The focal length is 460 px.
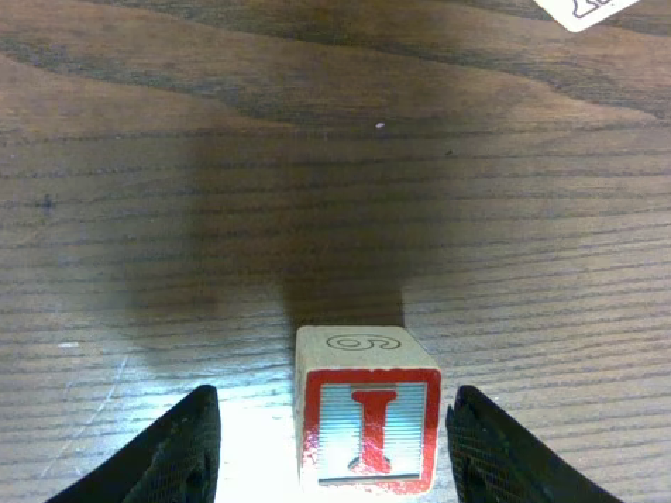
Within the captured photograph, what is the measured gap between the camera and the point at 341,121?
0.117m

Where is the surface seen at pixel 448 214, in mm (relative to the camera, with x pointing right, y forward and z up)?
(30, 124, 10)

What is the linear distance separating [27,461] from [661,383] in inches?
7.13

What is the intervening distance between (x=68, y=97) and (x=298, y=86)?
0.179 ft

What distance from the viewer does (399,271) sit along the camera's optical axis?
0.406 ft

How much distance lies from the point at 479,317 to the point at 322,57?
0.267 feet

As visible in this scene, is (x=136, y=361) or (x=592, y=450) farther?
(x=592, y=450)

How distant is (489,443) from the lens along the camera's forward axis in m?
0.071

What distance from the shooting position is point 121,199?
111mm

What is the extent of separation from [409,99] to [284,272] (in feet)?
0.182

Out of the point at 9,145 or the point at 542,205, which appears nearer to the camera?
the point at 9,145

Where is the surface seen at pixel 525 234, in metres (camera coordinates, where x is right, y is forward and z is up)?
(0.053, 0.127, 0.005)

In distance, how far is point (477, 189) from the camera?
12.4 cm

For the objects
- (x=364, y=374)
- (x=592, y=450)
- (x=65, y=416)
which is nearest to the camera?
(x=364, y=374)

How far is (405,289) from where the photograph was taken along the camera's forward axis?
0.408 ft

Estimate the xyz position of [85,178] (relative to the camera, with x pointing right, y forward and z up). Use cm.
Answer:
(-6.1, 11.0, 1.8)

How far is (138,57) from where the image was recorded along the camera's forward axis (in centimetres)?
10.8

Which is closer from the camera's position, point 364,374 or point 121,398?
point 364,374

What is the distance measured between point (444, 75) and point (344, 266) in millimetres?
56

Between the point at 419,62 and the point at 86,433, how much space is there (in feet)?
0.423

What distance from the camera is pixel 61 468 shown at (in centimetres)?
11.7

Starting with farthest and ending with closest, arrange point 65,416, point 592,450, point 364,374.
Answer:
point 592,450, point 65,416, point 364,374

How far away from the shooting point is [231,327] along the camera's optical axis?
0.390 ft
